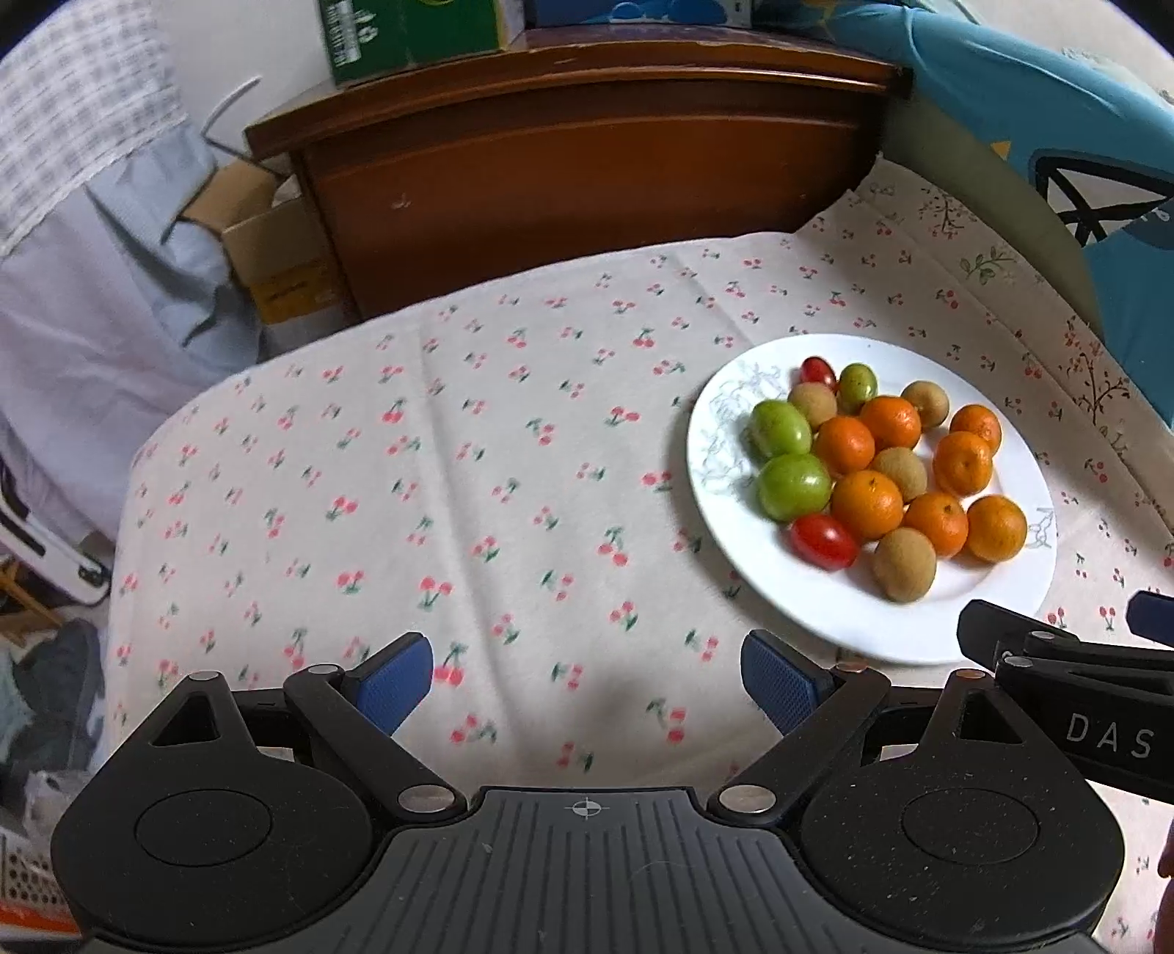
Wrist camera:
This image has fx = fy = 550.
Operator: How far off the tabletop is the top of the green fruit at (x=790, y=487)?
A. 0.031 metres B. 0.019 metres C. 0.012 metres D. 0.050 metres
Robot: A
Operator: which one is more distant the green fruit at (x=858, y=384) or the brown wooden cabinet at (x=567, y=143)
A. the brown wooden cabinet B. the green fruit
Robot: A
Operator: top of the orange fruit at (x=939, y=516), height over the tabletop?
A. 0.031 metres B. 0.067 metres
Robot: A
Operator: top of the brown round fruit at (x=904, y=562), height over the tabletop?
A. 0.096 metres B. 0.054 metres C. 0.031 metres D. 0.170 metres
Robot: C
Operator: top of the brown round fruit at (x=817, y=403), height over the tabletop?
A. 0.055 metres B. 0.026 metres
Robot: B
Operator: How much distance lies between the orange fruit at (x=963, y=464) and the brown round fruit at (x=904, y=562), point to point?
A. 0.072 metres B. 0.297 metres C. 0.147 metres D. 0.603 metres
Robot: A
